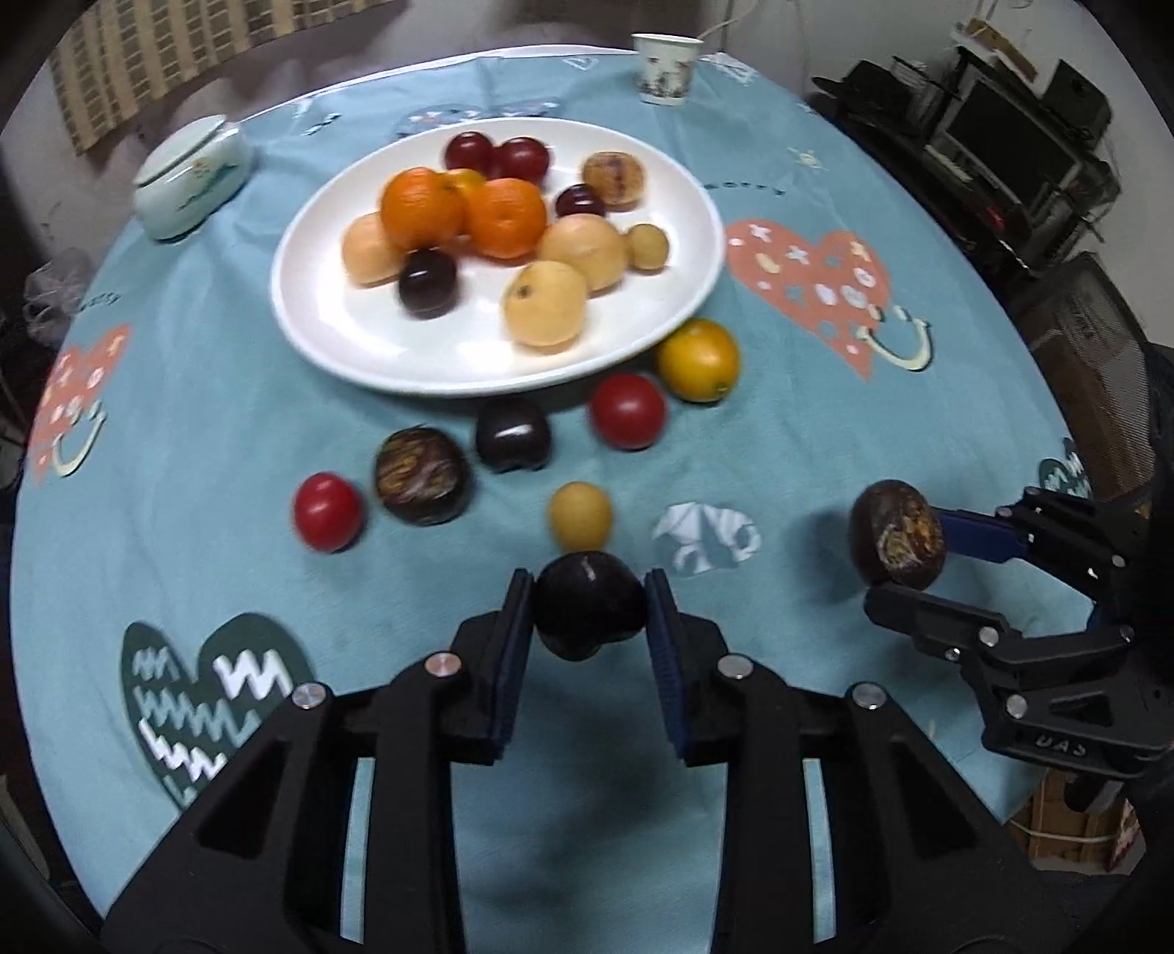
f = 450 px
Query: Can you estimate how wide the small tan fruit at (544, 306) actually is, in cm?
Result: 3.6cm, roughly.
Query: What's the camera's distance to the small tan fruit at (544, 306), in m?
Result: Approximately 0.179m.
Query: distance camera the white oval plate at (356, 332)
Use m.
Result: Around 0.200m.
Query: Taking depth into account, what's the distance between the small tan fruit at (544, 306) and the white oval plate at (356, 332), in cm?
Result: They're about 10.0cm apart.
